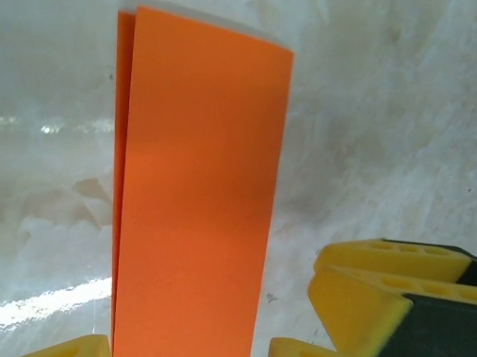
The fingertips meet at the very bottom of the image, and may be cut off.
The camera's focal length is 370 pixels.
If the jaws kept going straight ahead, would they pass within 1.2 cm of the orange sheet seen at (198, 150)? no
how far ahead along the gripper direction is the orange sheet seen at (198, 150)
(in centimeters) 9.4
